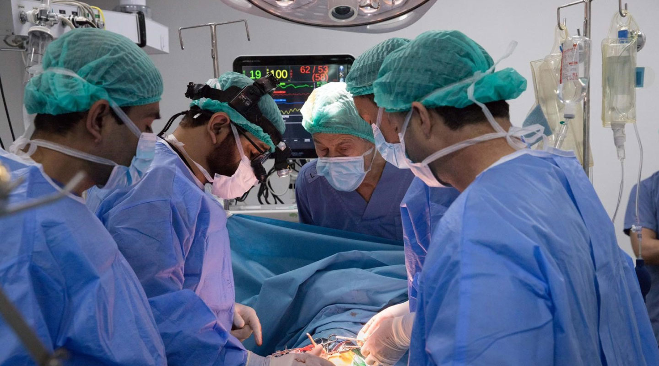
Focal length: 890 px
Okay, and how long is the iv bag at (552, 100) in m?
0.32
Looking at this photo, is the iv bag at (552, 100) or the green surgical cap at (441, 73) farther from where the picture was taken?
iv bag
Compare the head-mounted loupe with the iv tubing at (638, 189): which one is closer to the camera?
head-mounted loupe
